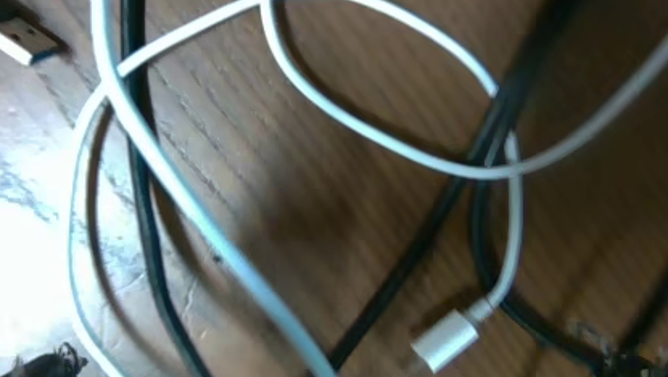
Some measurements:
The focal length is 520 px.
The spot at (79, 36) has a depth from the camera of 14.1 cm.
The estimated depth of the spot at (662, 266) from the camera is 16.0 cm.
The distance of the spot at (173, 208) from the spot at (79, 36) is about 5.2 cm.
